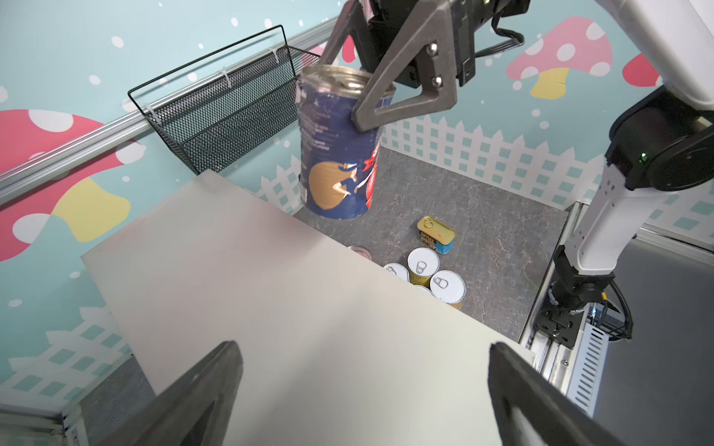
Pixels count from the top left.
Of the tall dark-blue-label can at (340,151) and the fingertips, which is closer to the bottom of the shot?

the fingertips

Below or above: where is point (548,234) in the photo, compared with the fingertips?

above

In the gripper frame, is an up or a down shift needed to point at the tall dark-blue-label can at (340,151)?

up

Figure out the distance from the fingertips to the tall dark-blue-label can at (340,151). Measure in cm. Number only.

13.4

